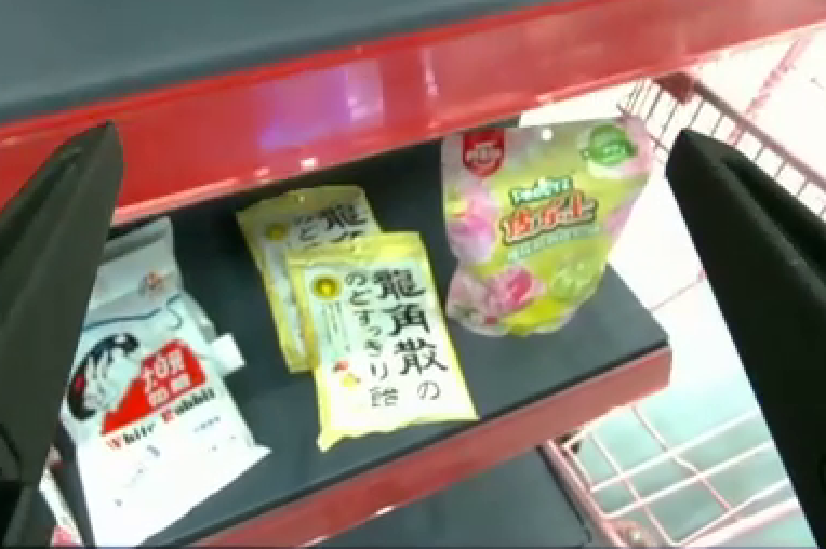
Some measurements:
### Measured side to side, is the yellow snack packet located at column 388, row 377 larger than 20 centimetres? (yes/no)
no

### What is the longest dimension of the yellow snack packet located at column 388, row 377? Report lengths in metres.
0.176 metres

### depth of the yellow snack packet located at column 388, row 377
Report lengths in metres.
0.580 metres

